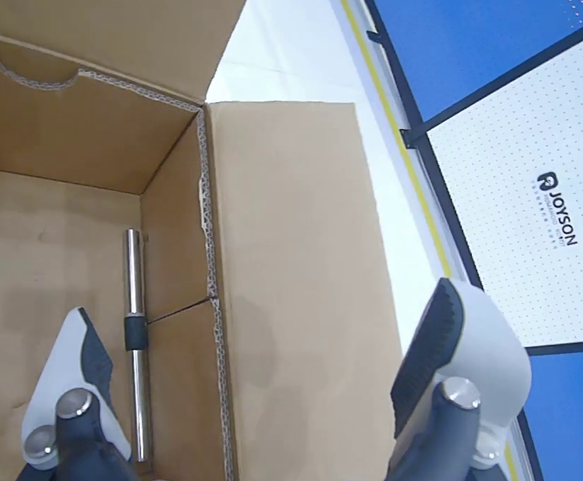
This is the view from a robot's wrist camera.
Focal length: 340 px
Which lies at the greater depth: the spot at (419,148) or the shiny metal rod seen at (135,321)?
spot at (419,148)
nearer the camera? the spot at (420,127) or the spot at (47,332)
spot at (47,332)
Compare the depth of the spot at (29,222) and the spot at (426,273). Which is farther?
spot at (426,273)
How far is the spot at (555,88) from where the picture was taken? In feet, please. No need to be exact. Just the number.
6
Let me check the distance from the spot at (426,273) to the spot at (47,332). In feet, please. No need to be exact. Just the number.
6
